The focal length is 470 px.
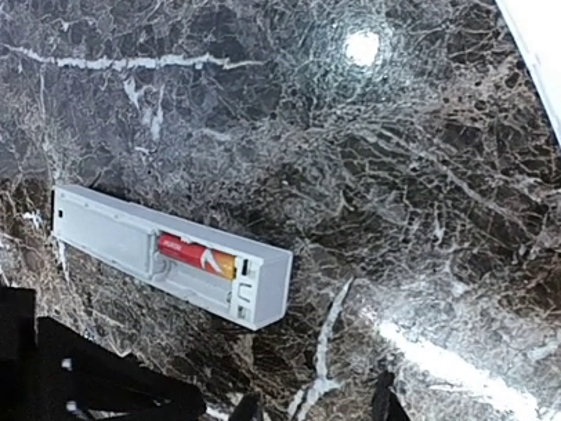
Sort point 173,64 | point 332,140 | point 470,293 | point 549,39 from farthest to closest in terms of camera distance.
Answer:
point 173,64 → point 332,140 → point 470,293 → point 549,39

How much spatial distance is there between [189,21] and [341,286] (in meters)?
0.144

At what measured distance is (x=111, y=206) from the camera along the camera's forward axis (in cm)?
22.3

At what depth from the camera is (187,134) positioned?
8.63 inches

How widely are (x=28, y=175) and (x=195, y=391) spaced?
211 millimetres

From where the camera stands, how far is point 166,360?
239 mm

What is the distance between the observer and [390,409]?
0.085 m

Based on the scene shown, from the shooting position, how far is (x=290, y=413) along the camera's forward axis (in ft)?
0.647

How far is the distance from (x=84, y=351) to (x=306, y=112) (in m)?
0.134

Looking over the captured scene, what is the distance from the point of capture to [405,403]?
0.167 meters

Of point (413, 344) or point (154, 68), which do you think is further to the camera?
point (154, 68)

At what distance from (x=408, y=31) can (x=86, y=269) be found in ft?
0.744

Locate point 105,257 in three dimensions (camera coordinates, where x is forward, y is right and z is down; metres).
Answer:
(0.223, -0.086, 0.024)

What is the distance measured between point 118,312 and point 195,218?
0.087m

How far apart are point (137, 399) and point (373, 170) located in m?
0.147

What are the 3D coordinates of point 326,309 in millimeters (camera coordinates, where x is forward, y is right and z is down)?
(184, 18, 39)

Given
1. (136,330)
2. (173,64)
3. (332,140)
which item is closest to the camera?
(332,140)

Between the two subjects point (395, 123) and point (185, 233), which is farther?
point (185, 233)

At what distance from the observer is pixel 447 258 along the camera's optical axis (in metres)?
0.156

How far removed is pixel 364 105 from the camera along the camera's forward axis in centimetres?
16.9

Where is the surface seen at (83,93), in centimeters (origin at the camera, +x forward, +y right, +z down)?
(26.8, -12.2, -7.0)

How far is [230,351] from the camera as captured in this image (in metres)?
0.214

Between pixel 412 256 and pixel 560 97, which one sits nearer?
pixel 560 97
